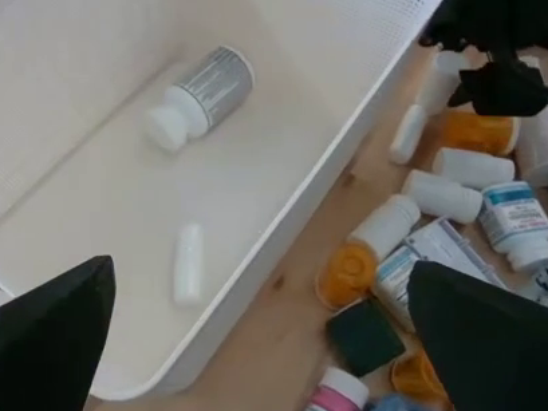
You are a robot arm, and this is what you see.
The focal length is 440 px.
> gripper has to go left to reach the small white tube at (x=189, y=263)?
Yep.
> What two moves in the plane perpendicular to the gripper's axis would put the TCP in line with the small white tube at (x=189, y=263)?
Aligning the claw with the small white tube at (x=189, y=263) in the gripper's own frame takes 4.3 cm left and 14.7 cm down.
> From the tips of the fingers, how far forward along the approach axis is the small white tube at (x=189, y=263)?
The gripper's remaining advance to be level with the small white tube at (x=189, y=263) is 28.0 cm.
